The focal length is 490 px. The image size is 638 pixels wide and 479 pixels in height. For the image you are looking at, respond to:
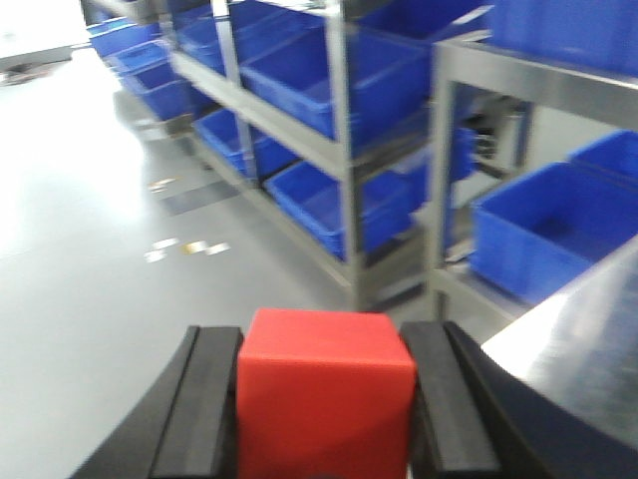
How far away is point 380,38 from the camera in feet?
4.610

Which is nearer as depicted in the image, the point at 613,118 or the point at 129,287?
the point at 613,118

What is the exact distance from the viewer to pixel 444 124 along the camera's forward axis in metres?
0.934

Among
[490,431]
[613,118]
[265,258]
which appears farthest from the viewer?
[265,258]

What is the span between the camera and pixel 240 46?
64.40 inches

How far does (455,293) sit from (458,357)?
102.2 centimetres

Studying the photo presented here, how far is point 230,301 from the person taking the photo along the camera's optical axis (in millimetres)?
1608

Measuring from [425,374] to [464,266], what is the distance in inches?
41.93

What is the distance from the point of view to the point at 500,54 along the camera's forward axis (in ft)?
2.620

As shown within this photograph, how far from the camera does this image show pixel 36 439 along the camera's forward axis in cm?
123.2

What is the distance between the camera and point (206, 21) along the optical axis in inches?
75.82

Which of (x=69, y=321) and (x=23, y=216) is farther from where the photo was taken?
(x=23, y=216)

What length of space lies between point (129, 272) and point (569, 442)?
6.067 feet

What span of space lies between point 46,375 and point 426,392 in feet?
5.196

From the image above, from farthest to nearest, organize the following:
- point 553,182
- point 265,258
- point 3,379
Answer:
1. point 265,258
2. point 3,379
3. point 553,182

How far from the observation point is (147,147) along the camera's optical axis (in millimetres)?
2666

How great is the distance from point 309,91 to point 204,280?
734mm

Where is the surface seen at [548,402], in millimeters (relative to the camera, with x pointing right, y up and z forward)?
(39, -31, 84)

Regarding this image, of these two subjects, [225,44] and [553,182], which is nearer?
[553,182]

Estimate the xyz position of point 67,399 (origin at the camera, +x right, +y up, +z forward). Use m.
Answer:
(-0.676, -0.476, 1.328)

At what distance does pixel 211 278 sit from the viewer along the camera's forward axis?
170.9 centimetres

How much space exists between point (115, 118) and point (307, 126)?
2.134 meters

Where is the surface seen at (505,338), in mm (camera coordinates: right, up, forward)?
(163, -102, 435)
